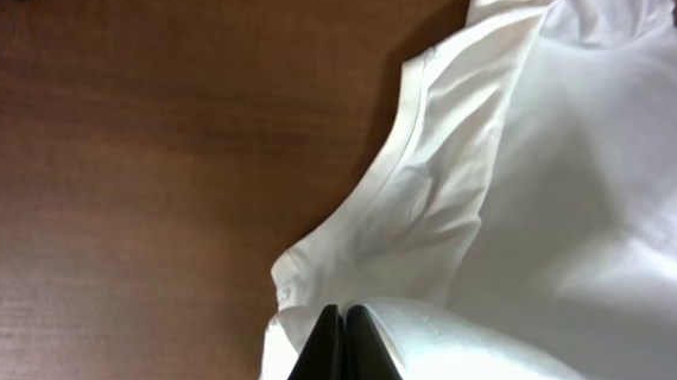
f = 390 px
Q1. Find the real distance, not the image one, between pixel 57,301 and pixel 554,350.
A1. I get 37.0 centimetres.

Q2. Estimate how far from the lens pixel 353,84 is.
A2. Approximately 27.0 centimetres.

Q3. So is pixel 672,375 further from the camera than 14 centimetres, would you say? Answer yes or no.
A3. Yes.

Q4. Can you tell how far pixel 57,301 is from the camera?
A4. I'd say 26.1 centimetres.

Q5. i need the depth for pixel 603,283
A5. That's 30.6 centimetres.

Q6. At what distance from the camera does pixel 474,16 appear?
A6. 26.6 centimetres from the camera.

